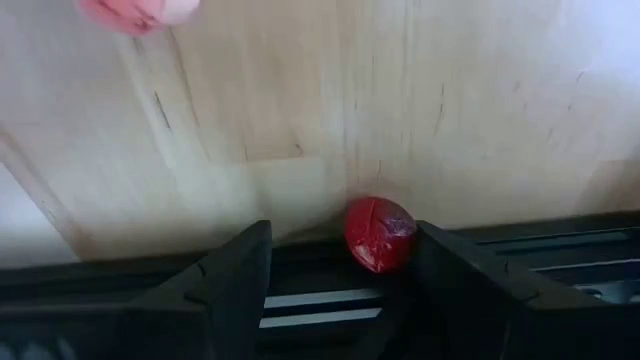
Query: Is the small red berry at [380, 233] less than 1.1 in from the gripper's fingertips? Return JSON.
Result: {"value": true}
